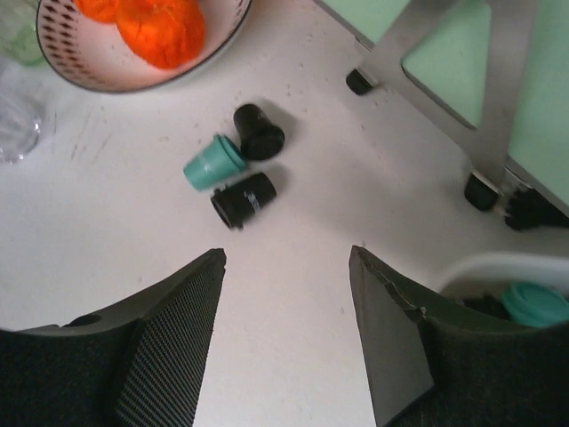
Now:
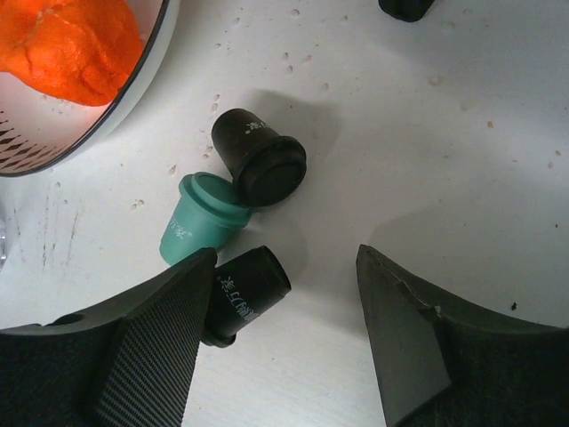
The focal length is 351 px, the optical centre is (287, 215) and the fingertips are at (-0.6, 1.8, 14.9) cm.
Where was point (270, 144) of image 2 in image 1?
[269, 127]
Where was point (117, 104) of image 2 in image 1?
[185, 76]
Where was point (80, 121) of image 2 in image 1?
[137, 74]
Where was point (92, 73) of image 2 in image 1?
[171, 50]
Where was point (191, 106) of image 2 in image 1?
[221, 92]
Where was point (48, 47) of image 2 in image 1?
[156, 27]
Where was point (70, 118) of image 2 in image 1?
[129, 68]
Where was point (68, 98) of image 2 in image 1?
[147, 58]
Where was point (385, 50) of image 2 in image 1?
[341, 104]
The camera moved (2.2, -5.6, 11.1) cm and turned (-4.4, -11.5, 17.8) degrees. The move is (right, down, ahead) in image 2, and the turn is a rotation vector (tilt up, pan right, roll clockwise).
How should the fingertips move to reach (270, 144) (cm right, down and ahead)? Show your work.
Same point in image 1: (269, 127)
Lens distortion: small
With the camera's turn undone = (269, 127) rotated by (4.4, 11.5, -17.8) degrees = (308, 97)
Disparity in y = 97 - 144 = -47 px
Pixels from centre = 97 - 215 = -118 px
Depth = (focal length * move down - pixels from centre * move ahead) / disparity = (351 * (-5.6) - (-118) * 11.1) / (-47) = (-1965.6 - (-1309.8)) / (-47) = -655.8 / (-47) = 14.0 cm
Right of the camera = (x - centre x) * depth / focal length = (270 - 287) * 14.0 / 351 = -0.7 cm
Down from the camera = (y - centre y) * depth / focal length = (144 - 215) * 14.0 / 351 = -2.8 cm
Offset = (right, down, depth) - fingertips = (-0.7, -2.8, 14.0) - (-0.6, 1.8, 14.9) = (-0.1, -4.6, -0.9) cm
Between the fingers? no
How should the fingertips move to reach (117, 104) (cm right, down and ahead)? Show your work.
Same point in image 1: (185, 76)
Lens distortion: small
With the camera's turn undone = (185, 76) rotated by (4.4, 11.5, -17.8) degrees = (215, 79)
Disparity in x = 215 - 117 = 98 px
Pixels from centre = 215 - 287 = -72 px
Depth = (focal length * move right - pixels from centre * move ahead) / disparity = (351 * 2.2 - (-72) * 11.1) / 98 = (772.2 - (-799.2)) / 98 = 1571.4 / 98 = 16.0 cm
Right of the camera = (x - centre x) * depth / focal length = (117 - 287) * 16.0 / 351 = -7.7 cm
Down from the camera = (y - centre y) * depth / focal length = (104 - 215) * 16.0 / 351 = -5.1 cm
Offset = (right, down, depth) - fingertips = (-7.7, -5.1, 16.0) - (-0.6, 1.8, 14.9) = (-7.1, -6.9, 1.1) cm
Between the fingers? no
